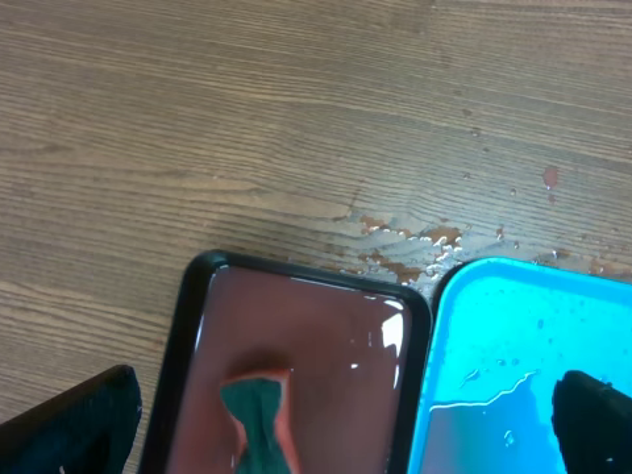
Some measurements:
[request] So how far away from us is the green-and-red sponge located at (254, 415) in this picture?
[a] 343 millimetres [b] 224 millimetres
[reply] [a] 343 millimetres
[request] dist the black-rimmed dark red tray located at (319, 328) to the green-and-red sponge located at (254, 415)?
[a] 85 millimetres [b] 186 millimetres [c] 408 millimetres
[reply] [a] 85 millimetres
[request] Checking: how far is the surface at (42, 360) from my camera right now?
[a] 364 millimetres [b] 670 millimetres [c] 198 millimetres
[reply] [a] 364 millimetres
